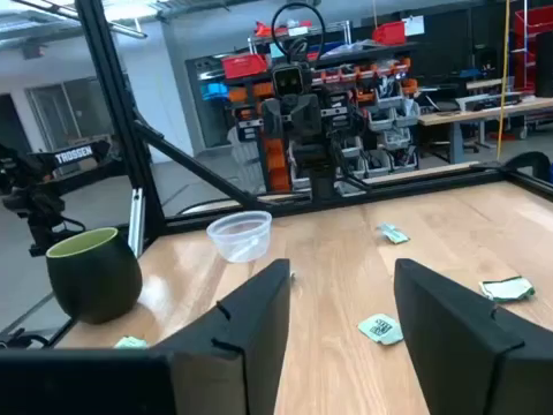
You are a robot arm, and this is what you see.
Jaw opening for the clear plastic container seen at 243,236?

9cm

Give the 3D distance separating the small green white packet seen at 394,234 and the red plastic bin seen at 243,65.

215cm

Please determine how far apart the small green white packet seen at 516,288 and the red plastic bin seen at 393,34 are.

218cm

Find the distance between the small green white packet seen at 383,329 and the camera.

37cm

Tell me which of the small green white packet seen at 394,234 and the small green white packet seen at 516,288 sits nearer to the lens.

the small green white packet seen at 516,288

